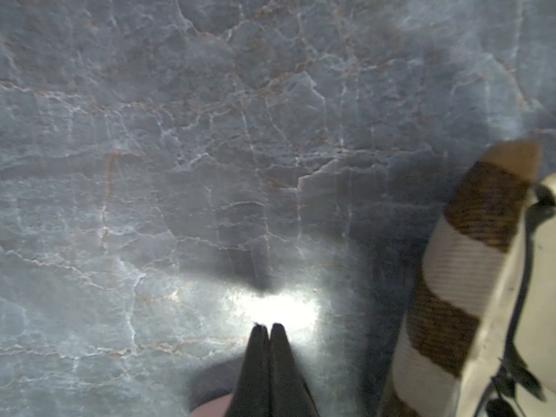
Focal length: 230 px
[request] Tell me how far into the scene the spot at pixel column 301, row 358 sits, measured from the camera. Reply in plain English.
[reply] Approximately 121mm.
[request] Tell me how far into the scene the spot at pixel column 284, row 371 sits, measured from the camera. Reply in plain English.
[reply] Approximately 71mm.
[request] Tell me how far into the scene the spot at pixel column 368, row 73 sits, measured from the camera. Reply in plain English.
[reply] Approximately 90mm.
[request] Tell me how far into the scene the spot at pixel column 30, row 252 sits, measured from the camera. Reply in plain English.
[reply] Approximately 100mm.
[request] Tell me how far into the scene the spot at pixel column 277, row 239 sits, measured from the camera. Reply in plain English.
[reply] Approximately 104mm.
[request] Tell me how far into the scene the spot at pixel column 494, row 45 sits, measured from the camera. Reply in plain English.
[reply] Approximately 91mm.
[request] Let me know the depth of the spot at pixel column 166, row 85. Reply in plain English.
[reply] Its depth is about 87mm.
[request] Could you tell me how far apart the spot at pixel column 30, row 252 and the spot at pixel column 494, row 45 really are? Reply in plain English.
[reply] Somewhere around 207mm.
